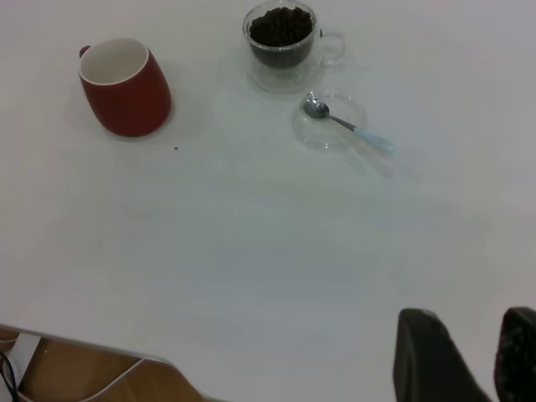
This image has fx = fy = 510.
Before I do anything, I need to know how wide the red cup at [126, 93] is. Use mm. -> 89
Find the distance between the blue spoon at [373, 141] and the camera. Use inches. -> 22.5
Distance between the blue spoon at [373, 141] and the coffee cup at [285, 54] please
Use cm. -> 13.9
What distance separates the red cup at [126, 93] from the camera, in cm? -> 55.7
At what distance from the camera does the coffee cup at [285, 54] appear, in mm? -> 573
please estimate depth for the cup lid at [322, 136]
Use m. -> 0.584
